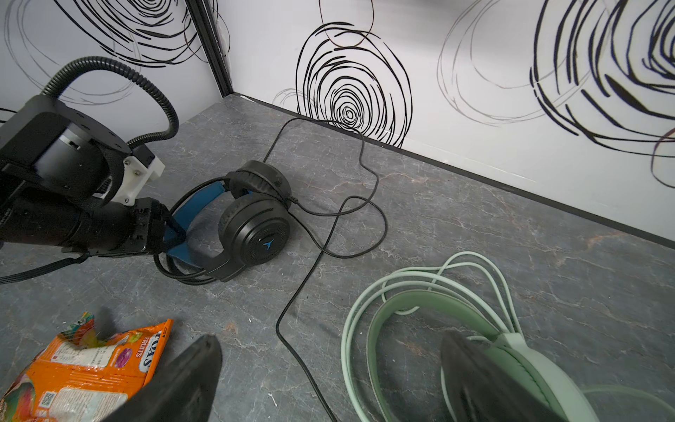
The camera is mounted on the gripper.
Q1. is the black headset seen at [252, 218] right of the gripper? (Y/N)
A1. N

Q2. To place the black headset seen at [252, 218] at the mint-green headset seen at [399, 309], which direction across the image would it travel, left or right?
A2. Right

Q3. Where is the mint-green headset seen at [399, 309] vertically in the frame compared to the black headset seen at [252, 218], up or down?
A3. Down

